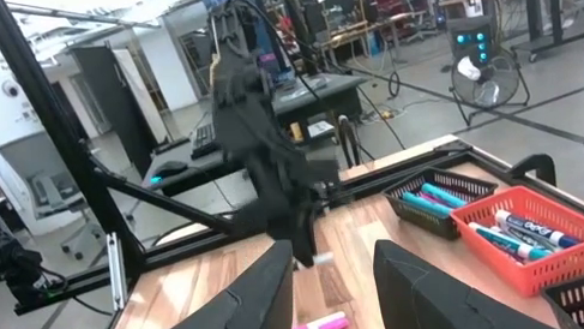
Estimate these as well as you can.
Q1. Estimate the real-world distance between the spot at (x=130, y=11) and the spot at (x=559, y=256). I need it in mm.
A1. 4582 mm.

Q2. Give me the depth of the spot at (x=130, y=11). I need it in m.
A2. 4.173 m.

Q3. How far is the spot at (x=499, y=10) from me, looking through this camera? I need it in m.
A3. 3.704 m.

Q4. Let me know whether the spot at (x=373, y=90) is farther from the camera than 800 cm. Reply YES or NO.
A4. NO.

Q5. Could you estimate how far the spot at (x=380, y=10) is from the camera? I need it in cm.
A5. 449.2 cm.

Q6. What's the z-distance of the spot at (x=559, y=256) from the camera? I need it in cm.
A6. 40.8 cm.

